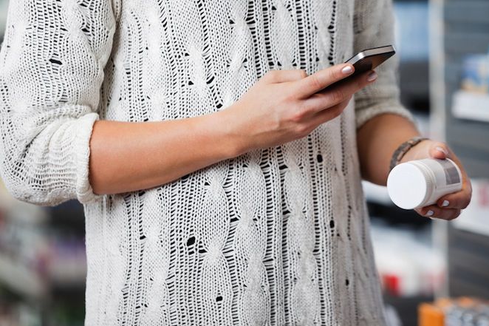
- Check whether the white pill bottle seen at (x=422, y=182) measures more than 0.074 meters from side to side. Write 1 for yes and 0 for no.
- 0
- distance camera the white pill bottle seen at (x=422, y=182)
Answer in m. Tell me briefly.
- 1.61 meters, roughly.
- How far does the sweater cuff seen at (x=84, y=159) lie from the point of view of this shot in m? Tell me briefly.
- Looks like 1.58 meters.
- So how far is the sweater cuff seen at (x=84, y=159) from the white pill bottle seen at (x=422, y=182) in m? Answer in a sentence.
- The distance is about 0.43 meters.
